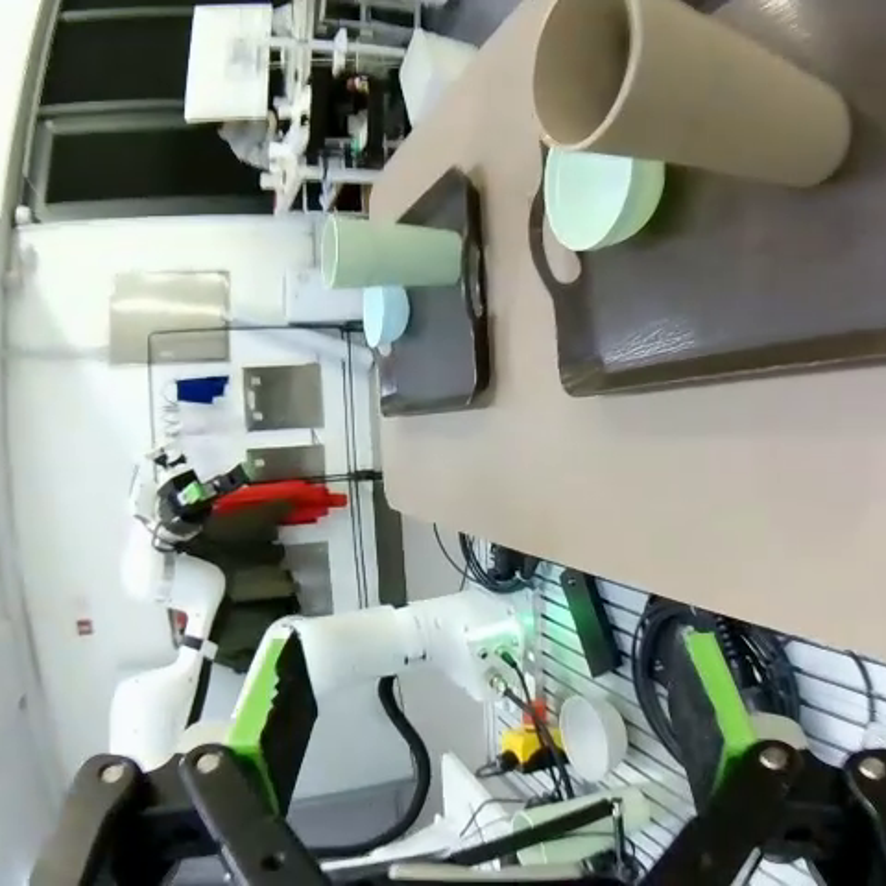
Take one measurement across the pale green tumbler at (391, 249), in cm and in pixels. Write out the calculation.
Real size ~ 7.1 cm
Edge pixels: (389, 285), (393, 224)
Apparent size = sqrt((393 - 389)**2 + (285 - 224)**2) = 61 px
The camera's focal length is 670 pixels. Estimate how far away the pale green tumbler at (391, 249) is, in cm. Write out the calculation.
Distance from the camera = focal length * real size / apparent size = 670 * 7.1 / 61 = 78.0 cm
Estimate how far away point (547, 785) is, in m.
0.914
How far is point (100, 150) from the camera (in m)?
3.516
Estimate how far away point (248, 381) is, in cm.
416.9
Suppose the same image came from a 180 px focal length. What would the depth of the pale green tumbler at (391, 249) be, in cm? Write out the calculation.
Distance from the camera = focal length * real size / apparent size = 180 * 7.1 / 61 = 21.0 cm
